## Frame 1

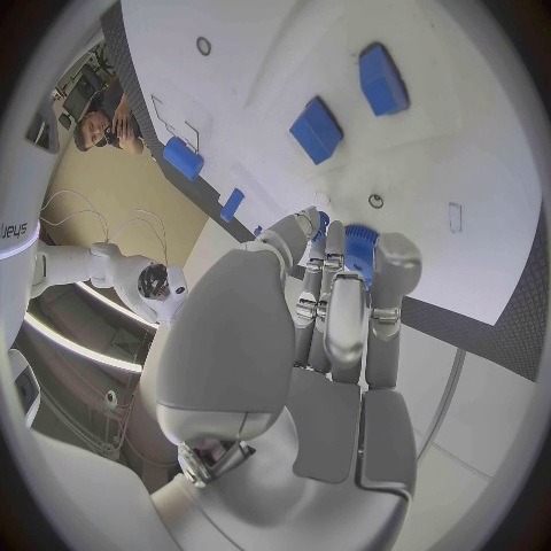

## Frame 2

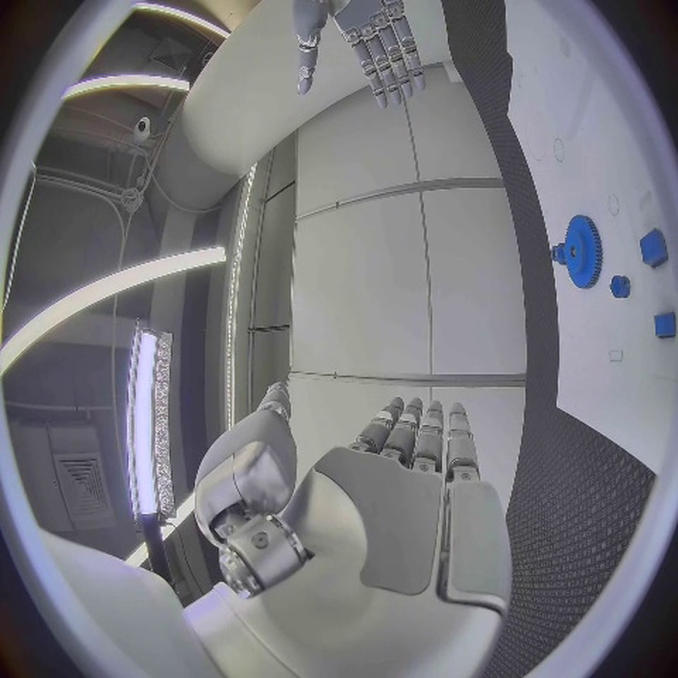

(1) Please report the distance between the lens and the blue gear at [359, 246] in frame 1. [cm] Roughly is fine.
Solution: I'd say 12 cm.
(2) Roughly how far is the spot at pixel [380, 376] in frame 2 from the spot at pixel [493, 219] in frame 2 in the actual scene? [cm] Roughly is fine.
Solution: My estimate is 89 cm.
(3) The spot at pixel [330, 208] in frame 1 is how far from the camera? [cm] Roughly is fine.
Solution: About 13 cm.
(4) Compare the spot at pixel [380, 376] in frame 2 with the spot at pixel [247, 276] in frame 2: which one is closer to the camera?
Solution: The spot at pixel [380, 376] in frame 2 is in front.
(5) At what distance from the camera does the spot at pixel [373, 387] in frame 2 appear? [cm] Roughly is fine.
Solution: That's 97 cm.
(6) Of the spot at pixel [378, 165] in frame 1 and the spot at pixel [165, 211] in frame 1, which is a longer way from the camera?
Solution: The spot at pixel [165, 211] in frame 1 is further.
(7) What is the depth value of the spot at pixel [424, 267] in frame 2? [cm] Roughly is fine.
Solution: Its depth is about 87 cm.
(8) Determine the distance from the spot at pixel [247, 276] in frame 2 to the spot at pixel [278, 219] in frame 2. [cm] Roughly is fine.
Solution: I'd say 50 cm.
